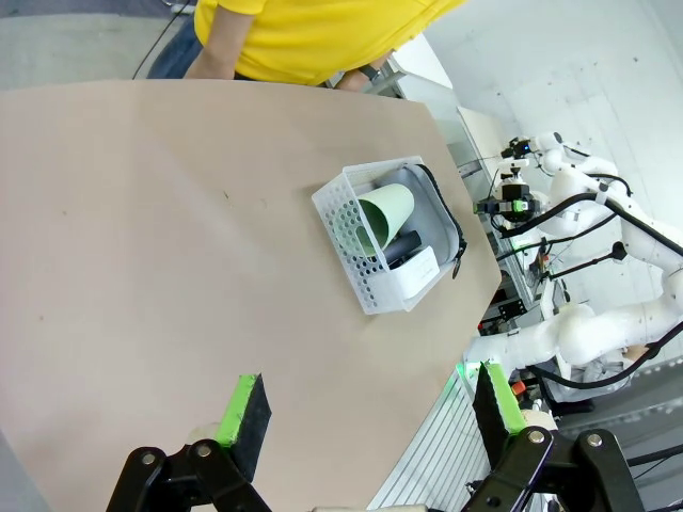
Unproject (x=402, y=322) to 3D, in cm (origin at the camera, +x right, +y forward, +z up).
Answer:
(9.0, 64.1, -7.9)

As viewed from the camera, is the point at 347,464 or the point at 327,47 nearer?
the point at 347,464

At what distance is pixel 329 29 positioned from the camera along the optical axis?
1.698 ft

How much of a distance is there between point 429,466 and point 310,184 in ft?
2.287

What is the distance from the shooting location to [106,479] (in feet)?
0.782

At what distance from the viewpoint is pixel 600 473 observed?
72 millimetres

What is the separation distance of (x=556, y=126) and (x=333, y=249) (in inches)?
117.35

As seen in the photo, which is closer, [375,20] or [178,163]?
[178,163]

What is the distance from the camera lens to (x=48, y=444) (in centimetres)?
21.2

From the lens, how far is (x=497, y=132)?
2270 mm

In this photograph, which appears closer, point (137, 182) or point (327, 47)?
point (137, 182)

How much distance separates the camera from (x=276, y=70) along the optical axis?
0.597 meters

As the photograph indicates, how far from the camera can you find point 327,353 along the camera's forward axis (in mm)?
483

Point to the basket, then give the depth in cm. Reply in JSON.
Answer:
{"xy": [352, 228], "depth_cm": 52.2}

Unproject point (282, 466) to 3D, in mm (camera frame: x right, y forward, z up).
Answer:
(-72, 375, -205)

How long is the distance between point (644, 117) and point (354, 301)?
316.3cm

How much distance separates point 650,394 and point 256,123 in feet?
12.585

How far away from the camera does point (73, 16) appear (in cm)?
106.1
